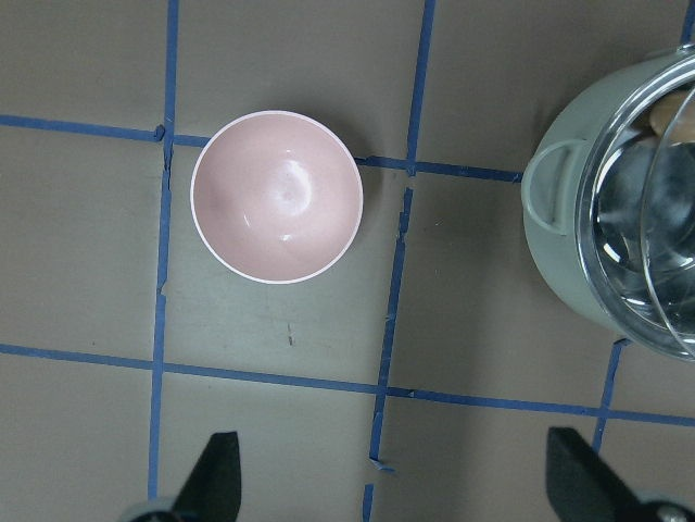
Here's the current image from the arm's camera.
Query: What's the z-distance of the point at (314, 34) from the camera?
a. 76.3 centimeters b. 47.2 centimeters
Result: b
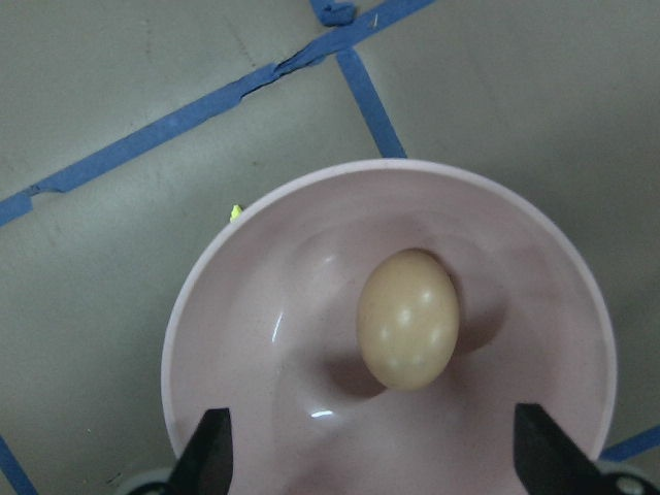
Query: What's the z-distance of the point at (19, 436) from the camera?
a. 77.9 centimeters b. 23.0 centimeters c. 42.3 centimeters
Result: b
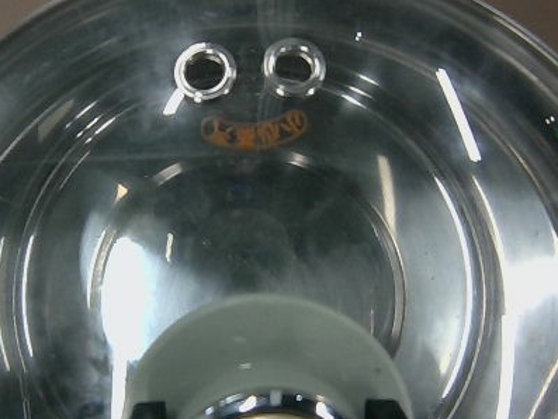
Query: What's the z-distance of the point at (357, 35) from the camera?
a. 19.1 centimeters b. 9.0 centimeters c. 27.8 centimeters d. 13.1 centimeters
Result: a
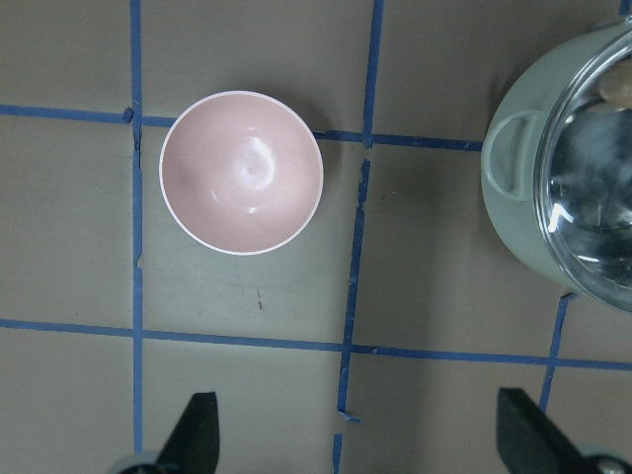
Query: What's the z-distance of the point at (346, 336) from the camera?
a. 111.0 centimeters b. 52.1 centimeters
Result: b
